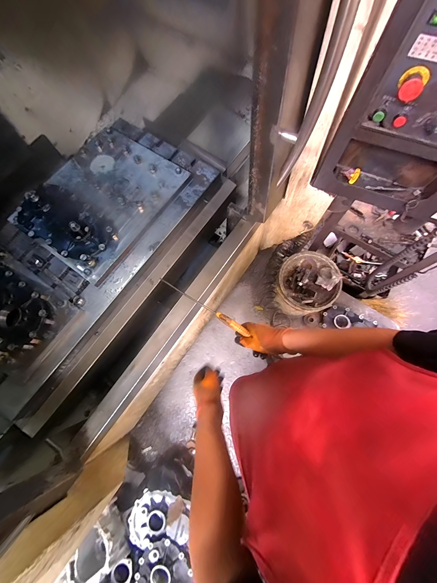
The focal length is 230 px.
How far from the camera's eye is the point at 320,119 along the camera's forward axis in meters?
0.655

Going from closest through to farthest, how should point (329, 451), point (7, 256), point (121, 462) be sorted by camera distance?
1. point (329, 451)
2. point (7, 256)
3. point (121, 462)

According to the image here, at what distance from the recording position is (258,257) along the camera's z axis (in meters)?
1.632

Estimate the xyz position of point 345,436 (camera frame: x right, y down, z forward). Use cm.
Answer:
(13.2, 15.1, 24.3)

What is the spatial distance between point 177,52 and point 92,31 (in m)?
0.580

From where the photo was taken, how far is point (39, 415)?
853mm

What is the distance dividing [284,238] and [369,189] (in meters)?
0.494

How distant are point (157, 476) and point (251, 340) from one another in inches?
43.53

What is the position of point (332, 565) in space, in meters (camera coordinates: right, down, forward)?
(0.081, 0.195, 0.166)

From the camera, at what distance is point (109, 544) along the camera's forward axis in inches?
40.38

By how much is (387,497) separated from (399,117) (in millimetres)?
749

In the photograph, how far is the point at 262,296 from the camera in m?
1.533

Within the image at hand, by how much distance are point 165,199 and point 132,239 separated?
21.5 cm

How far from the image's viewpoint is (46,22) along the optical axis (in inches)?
58.51

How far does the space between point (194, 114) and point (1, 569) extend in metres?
1.905

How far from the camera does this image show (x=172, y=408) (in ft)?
4.561

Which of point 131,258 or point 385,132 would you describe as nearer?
point 385,132

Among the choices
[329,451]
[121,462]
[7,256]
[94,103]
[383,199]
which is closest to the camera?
[329,451]

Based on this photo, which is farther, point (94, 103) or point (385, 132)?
point (94, 103)

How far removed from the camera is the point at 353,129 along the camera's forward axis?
2.112 feet

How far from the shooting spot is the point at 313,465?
237mm

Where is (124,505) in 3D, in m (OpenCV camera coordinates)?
(-0.469, 1.066, 1.163)
